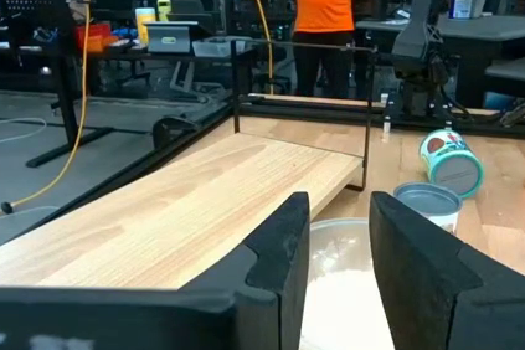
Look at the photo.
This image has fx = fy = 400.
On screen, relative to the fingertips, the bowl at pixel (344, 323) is lower.
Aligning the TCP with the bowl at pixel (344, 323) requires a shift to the right.
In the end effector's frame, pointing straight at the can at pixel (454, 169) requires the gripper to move down.
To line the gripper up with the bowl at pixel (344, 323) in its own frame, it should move 22 millimetres to the right and 174 millimetres down.
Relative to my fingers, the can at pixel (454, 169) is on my right.
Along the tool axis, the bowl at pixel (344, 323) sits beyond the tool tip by 134 millimetres.
